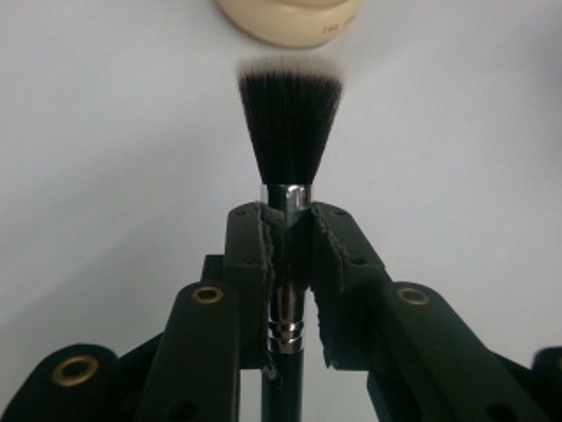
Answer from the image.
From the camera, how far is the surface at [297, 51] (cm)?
25.8 cm.
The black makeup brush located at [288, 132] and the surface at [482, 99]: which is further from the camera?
The surface at [482, 99].
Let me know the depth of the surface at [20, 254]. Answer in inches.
6.6 in.
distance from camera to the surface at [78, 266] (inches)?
6.8 in.
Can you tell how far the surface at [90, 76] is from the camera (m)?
0.212 m.
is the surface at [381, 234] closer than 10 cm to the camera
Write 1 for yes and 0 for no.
0
